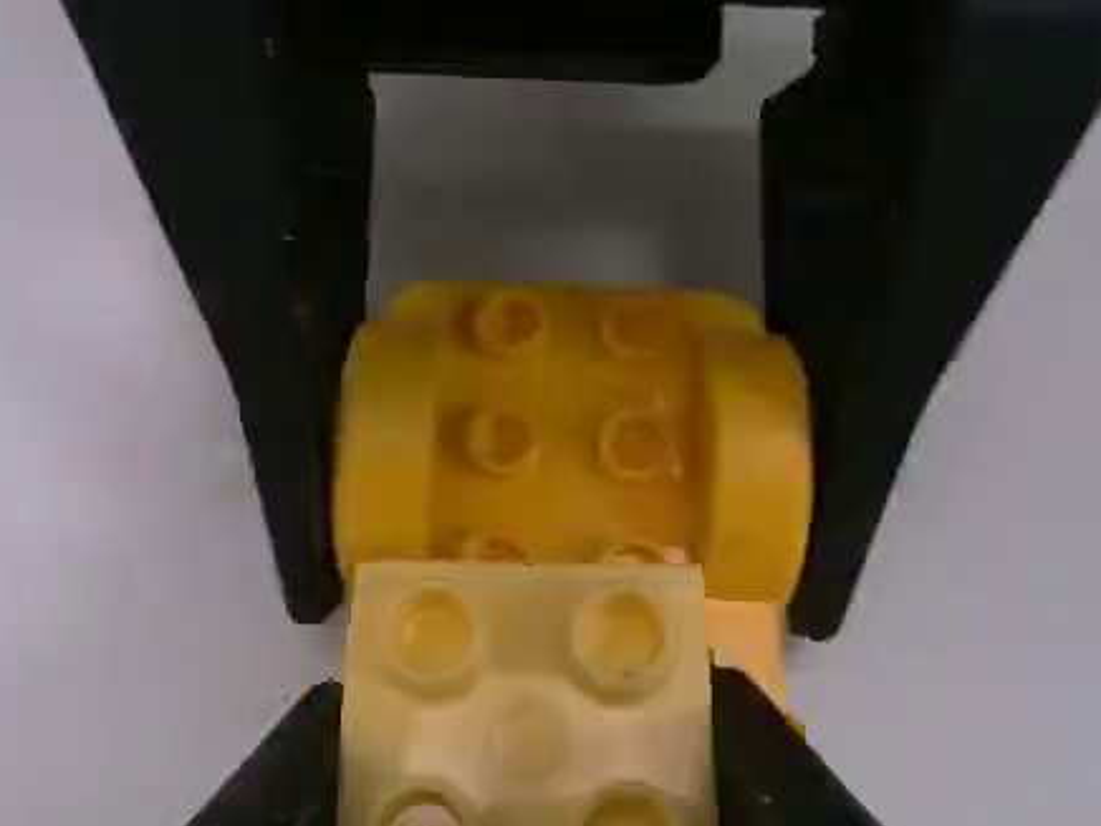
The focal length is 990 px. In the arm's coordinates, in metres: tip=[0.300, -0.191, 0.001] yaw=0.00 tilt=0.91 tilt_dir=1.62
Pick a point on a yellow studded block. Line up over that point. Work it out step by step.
Yellow studded block: at (529, 784)
Where the gripper would land: (529, 728)
Error right in the picture ≈ 0.001 m
Error up in the picture ≈ -0.006 m
Picture right, in the arm's axes = (cos(yaw), sin(yaw)) = (cos(0.00), sin(0.00)) = (1.000, 0.000)
Picture up, in the arm's axes = (-sin(yaw), cos(yaw)) = (0.000, 1.000)
Move = error right · picture right + error up · picture up = 0.001 · (1.000, 0.000) + (-0.006) · (0.000, 1.000) = (0.001, -0.006) m
Target = tip + move = (0.300, -0.191) + (0.001, -0.006) = (0.301, -0.197) m
Distance to move = √(0.001² + (-0.006)²) = 0.006 m
Lined up before the move (within 0.02 m)? 0.006 < 0.02, so yes
